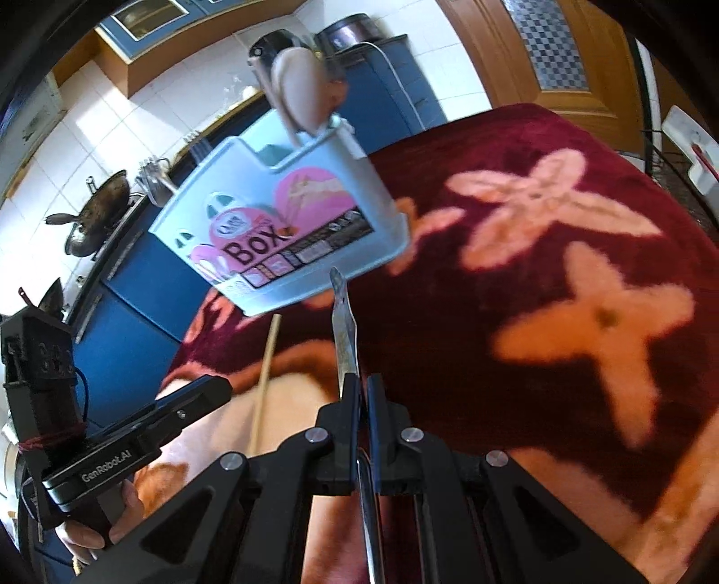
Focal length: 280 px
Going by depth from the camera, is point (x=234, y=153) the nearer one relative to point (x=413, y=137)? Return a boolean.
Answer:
true
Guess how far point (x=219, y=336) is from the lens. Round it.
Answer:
approximately 0.29 metres
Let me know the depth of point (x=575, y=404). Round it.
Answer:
approximately 0.08 metres
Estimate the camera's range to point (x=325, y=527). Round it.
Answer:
approximately 0.10 metres
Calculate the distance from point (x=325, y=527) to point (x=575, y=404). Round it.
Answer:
approximately 0.12 metres
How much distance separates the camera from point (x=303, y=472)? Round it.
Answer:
approximately 0.06 metres
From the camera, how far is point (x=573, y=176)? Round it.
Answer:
approximately 0.15 metres
